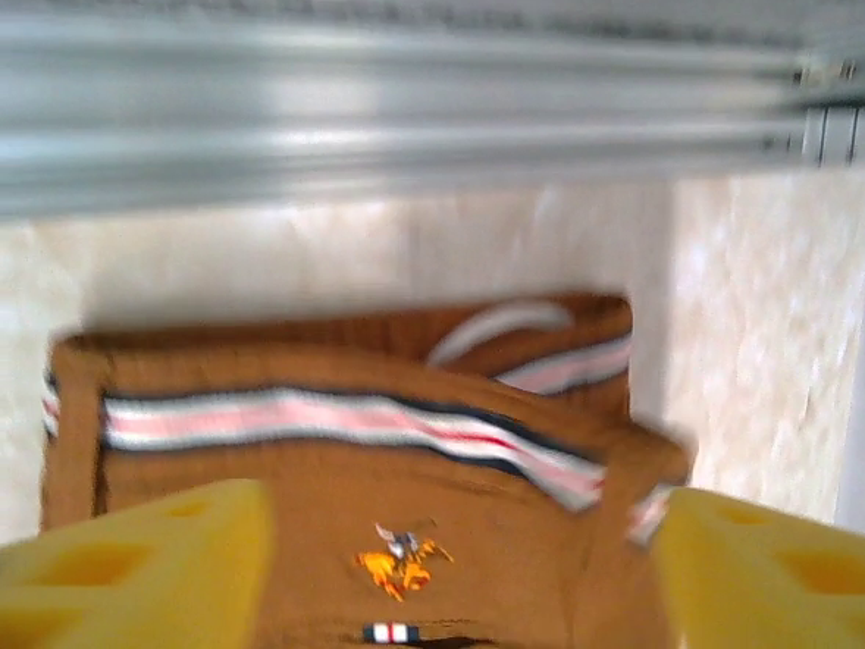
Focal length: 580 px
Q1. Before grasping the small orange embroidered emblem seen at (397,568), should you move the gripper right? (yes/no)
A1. no

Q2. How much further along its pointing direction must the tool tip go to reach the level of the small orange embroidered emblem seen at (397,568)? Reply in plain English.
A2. The approach-axis offset between the TCP and the small orange embroidered emblem seen at (397,568) is 7.9 centimeters.

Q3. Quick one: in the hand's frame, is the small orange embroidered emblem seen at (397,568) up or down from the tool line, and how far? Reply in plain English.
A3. Looking through the wrist camera, the vertical separation between the gripper's forward line and the small orange embroidered emblem seen at (397,568) is 11.1 centimeters down.

